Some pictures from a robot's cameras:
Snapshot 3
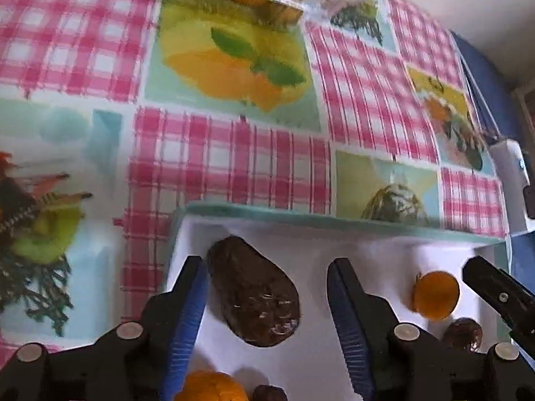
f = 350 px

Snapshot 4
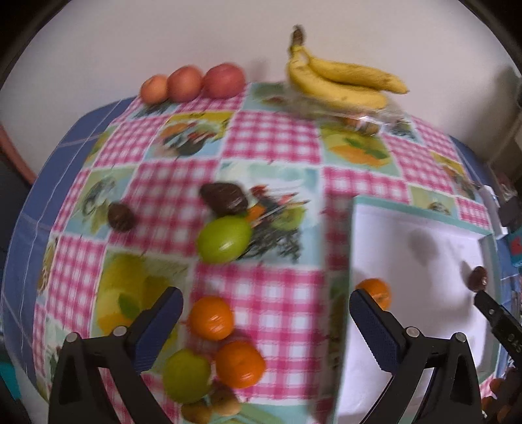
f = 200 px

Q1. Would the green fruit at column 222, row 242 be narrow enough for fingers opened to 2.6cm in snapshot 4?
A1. no

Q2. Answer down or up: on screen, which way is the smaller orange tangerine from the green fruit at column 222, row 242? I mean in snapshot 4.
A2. down

